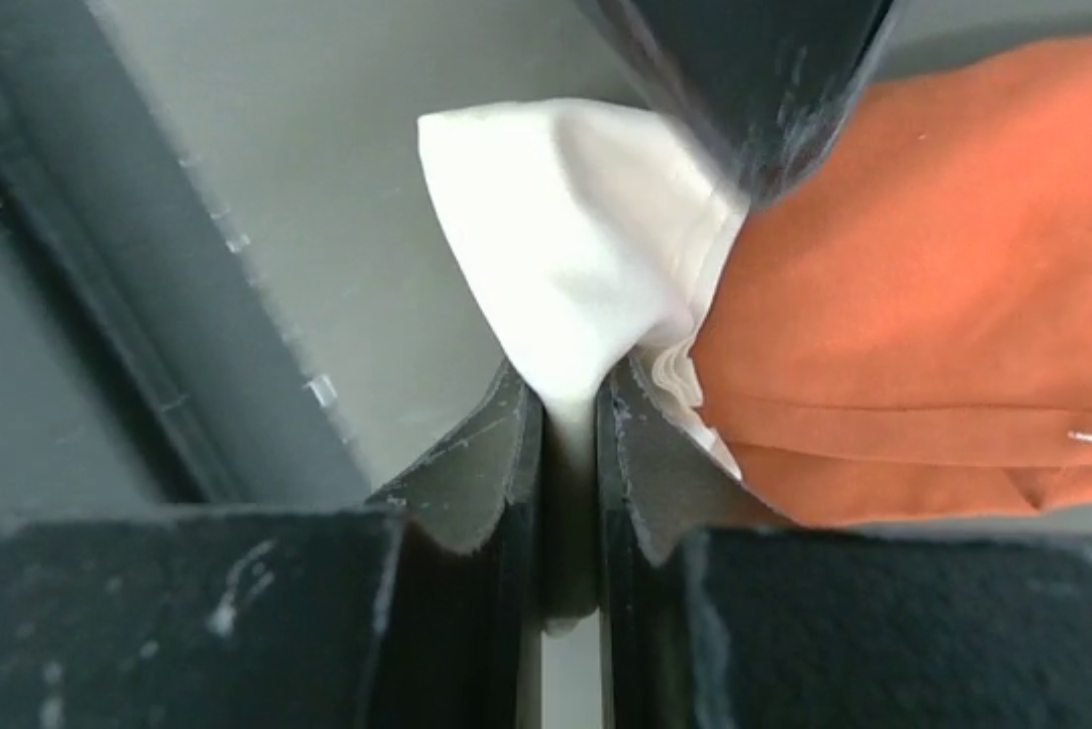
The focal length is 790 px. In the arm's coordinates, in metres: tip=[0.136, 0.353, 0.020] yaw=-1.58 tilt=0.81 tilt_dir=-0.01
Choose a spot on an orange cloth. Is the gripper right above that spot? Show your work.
Orange cloth: pixel (986, 320)
Spot straight below the gripper: (578, 347)
Gap right in the image ≈ 0.074 m
Gap up in the image ≈ 0.008 m
Image right, in the arm's axes = (cos(yaw), sin(yaw)) = (cos(-1.58), sin(-1.58)) = (-0.009, -1.000)
Image up, in the arm's axes = (-sin(yaw), cos(yaw)) = (1.000, -0.009)
Move = gap right × image right + gap up × image up = 0.074 × (-0.009, -1.000) + 0.008 × (1.000, -0.009) = (0.007, -0.074) m
Goal = tip + move = (0.136, 0.353) + (0.007, -0.074) = (0.143, 0.279) m
Length of the move = √(0.007² + (-0.074)²) = 0.074 m
Lined up (within 0.02 m)? 0.074 ≥ 0.02, so no
